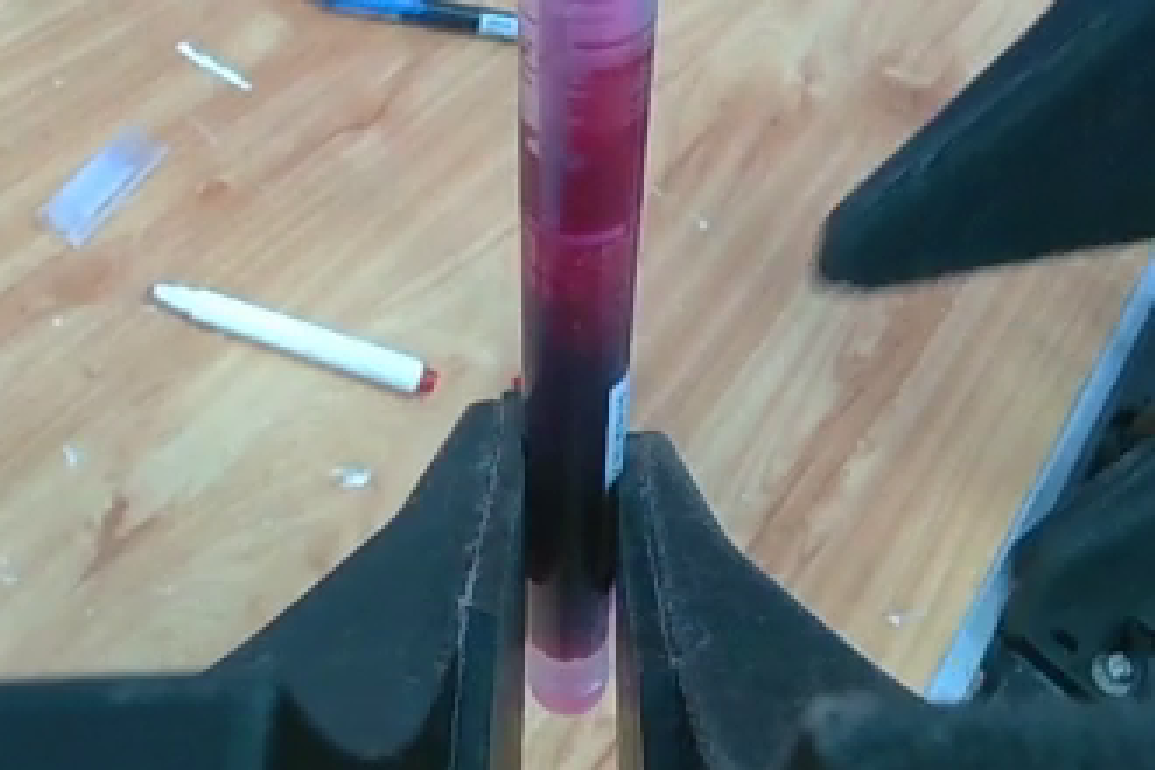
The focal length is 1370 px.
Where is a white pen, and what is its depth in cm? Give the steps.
Position in the image: (355, 355)
Edge pixels: (156, 290), (435, 383)
Size in pixels = sqrt((435 - 156)^2 + (383 - 290)^2) = 294 px
Physical size ≈ 8.2 cm
Depth = focal length * physical size / size in pixels = 1370 * 8.2 / 294 = 38.2 cm
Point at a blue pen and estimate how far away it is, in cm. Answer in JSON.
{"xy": [355, 1], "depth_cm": 46.2}
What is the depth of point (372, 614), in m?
0.091
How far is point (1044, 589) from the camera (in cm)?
14.0
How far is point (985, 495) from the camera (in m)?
0.461
